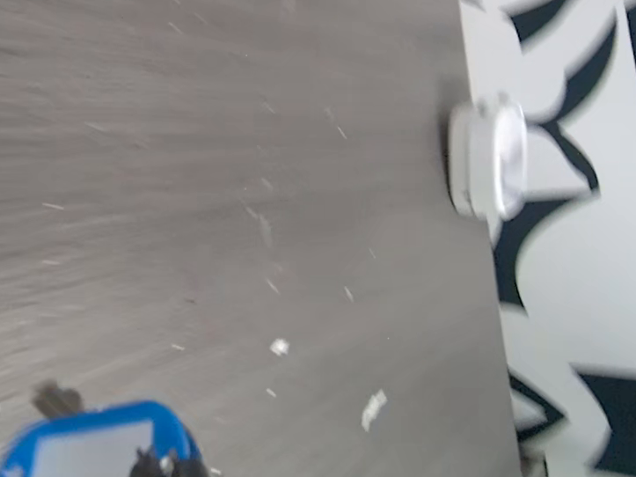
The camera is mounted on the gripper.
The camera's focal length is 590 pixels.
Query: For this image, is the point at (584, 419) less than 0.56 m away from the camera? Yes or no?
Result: no
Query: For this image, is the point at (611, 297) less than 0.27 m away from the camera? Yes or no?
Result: no
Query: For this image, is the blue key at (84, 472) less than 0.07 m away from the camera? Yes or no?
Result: no
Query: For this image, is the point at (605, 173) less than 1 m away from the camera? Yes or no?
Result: yes
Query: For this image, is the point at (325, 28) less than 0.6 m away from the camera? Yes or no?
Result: yes
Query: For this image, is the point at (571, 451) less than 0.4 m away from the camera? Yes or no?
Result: no
